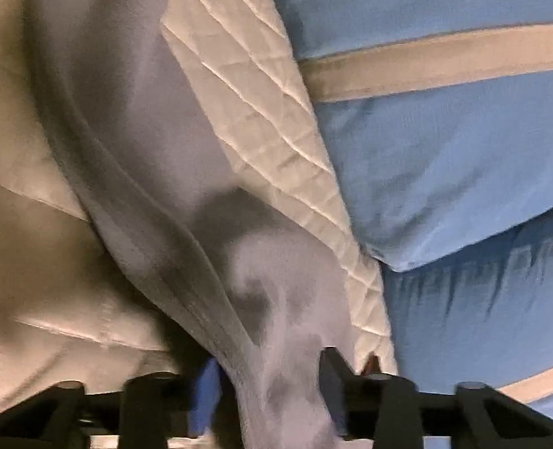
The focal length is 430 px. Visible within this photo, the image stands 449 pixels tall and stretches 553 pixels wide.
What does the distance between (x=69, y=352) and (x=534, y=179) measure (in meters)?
0.41

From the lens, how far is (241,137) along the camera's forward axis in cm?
26.2

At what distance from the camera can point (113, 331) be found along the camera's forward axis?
0.15 m

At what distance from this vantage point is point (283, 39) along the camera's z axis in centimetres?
32.6

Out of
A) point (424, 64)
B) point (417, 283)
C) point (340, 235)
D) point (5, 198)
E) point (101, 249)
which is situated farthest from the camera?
point (417, 283)

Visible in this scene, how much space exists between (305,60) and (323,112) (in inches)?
1.86

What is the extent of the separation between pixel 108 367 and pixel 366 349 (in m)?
0.28

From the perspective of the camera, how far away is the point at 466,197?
1.193 ft

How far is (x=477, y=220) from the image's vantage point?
38.4 cm

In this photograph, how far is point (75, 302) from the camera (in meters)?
0.14

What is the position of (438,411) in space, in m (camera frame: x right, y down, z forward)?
(0.037, 0.041, 0.085)

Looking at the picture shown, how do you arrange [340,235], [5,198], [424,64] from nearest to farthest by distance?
[5,198] < [424,64] < [340,235]

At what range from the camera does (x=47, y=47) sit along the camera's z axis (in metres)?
0.14

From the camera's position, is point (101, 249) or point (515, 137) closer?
point (101, 249)

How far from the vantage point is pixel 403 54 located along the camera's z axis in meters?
0.31

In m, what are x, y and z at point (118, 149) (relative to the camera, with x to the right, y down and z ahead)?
(-0.061, -0.030, 0.158)

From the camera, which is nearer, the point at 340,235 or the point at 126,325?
the point at 126,325

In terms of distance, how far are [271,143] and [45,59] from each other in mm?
179

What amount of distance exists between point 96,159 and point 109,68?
4.1 centimetres

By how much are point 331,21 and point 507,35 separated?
0.15 metres

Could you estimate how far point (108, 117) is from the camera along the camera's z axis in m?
0.15

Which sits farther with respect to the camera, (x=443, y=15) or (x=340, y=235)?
(x=340, y=235)

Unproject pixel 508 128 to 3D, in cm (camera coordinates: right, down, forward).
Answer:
(20.5, -8.8, 33.2)
